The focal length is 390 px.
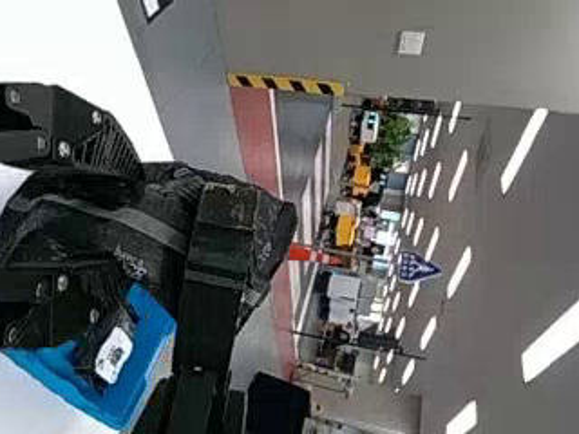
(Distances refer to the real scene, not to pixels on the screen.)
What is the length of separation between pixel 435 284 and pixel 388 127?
3.051 metres

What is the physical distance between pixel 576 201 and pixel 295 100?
9.085 ft

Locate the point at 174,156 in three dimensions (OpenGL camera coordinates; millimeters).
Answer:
(-656, 346, -2197)

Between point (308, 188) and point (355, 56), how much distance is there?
11.854 ft

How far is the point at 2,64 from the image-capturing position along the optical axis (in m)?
0.364

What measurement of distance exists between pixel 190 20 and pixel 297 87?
0.786 metres

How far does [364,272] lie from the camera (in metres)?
7.880

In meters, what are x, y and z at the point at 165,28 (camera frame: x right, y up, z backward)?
(-0.608, 0.929, -1.875)

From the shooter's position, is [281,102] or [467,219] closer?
[281,102]

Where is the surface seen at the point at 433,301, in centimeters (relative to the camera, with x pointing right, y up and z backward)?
(229.5, -135.0, -639.4)

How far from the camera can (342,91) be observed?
249.8cm

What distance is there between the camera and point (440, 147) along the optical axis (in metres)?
7.071

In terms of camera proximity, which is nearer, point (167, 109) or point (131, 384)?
point (131, 384)

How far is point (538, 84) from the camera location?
7.171 feet

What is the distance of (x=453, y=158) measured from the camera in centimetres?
663.3

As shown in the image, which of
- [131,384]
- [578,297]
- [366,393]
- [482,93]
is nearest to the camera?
[131,384]

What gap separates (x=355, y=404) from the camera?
21.525 feet

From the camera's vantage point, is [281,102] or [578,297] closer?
[578,297]

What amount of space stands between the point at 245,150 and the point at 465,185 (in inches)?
162.85

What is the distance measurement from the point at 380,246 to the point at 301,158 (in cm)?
338.2

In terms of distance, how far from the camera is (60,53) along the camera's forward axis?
42.8 cm

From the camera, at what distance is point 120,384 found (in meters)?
0.580

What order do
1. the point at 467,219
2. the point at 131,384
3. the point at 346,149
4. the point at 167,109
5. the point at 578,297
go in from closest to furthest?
1. the point at 131,384
2. the point at 167,109
3. the point at 578,297
4. the point at 467,219
5. the point at 346,149
